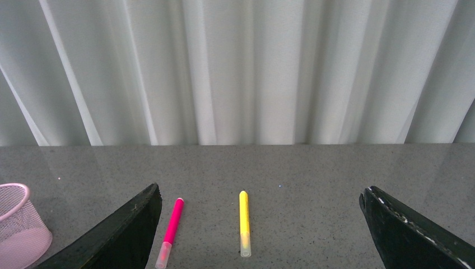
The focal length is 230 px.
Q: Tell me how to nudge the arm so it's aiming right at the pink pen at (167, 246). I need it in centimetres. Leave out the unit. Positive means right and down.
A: -12.3, +25.1
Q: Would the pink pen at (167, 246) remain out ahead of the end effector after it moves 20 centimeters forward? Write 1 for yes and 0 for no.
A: 0
